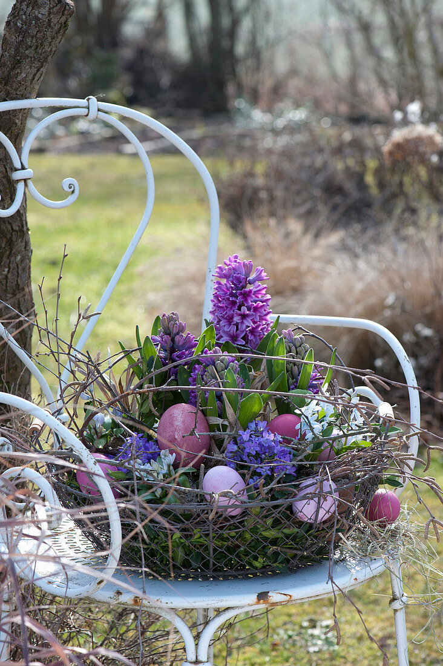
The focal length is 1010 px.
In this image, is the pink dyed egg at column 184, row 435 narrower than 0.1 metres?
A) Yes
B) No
A) Yes
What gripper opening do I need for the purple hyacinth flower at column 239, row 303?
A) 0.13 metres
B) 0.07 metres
B) 0.07 metres
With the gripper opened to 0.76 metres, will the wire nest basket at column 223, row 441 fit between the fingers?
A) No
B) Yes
B) Yes
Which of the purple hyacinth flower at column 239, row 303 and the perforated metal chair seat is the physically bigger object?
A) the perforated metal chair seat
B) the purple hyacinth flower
A) the perforated metal chair seat
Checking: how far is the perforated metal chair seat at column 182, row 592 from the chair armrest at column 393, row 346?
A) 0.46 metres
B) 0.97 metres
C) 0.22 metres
A) 0.46 metres
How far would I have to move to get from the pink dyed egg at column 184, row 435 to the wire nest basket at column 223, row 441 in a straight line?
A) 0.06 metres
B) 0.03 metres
A) 0.06 metres
